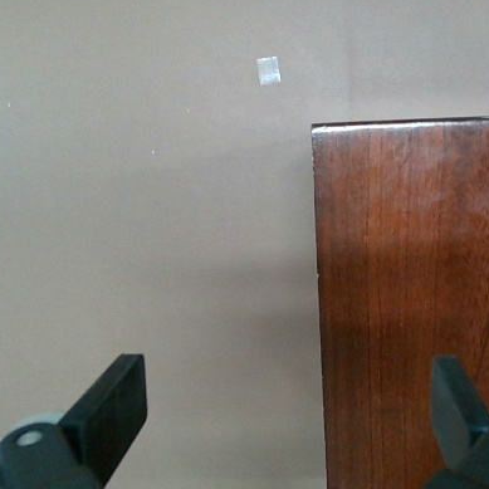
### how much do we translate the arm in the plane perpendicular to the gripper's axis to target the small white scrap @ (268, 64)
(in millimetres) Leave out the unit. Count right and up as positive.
-45, +174

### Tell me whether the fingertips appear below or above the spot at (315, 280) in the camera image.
below

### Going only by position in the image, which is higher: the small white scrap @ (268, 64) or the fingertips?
the small white scrap @ (268, 64)

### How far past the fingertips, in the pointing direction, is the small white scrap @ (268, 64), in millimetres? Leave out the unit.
411

